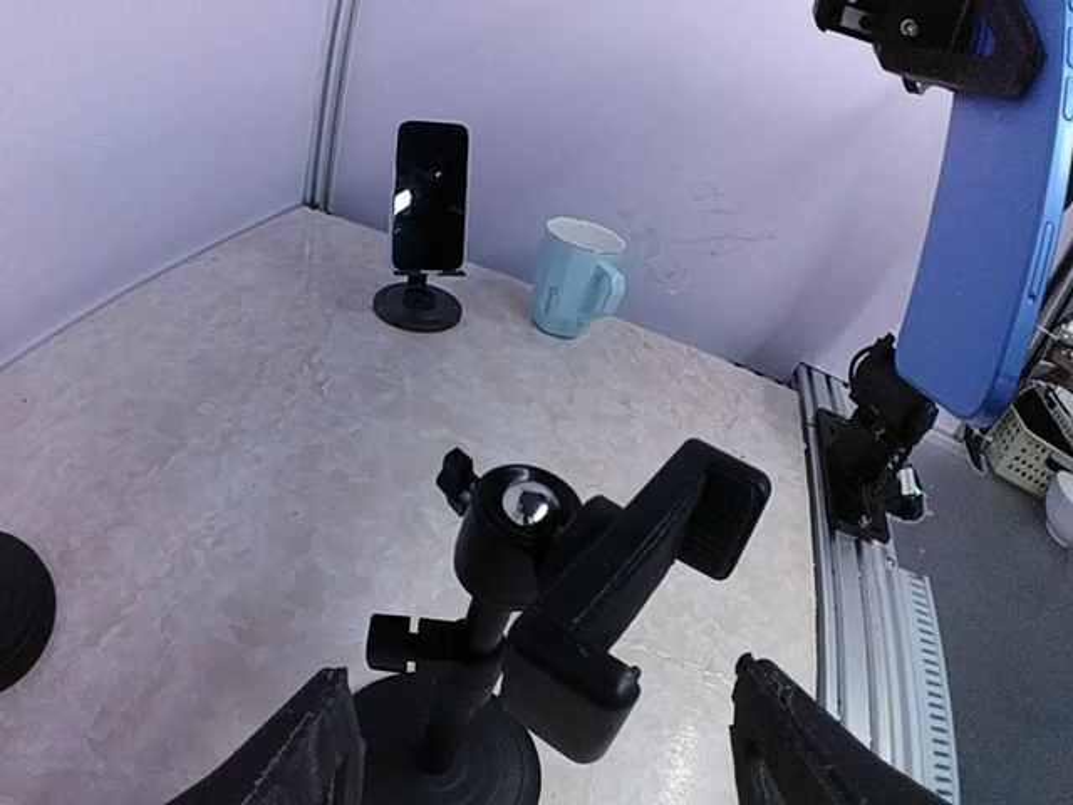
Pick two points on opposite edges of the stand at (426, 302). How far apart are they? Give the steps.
Physical span ≈ 9.0 cm
Edge pixels: (374, 302), (458, 302)
Span in the image = 458 − 374 = 84 px
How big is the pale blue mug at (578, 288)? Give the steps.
Physical span ≈ 12.5 cm
Edge pixels: (569, 337), (592, 223)
Span in the image = √((592 − 569)² + (337 − 223)²) = 116 px
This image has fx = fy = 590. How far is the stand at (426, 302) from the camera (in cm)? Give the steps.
Depth = focal length × physical span ÷ span in the image = 590 × 9.0 ÷ 84 = 63.2 cm
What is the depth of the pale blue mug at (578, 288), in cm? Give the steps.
Depth = focal length × physical span ÷ span in the image = 590 × 12.5 ÷ 116 = 63.6 cm
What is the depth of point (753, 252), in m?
0.688
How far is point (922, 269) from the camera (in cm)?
14.7
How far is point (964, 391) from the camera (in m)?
0.118
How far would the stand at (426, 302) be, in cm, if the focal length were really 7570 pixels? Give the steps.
Depth = focal length × physical span ÷ span in the image = 7570 × 9.0 ÷ 84 = 811.1 cm
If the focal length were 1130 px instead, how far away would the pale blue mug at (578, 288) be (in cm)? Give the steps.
Depth = focal length × physical span ÷ span in the image = 1130 × 12.5 ÷ 116 = 121.8 cm
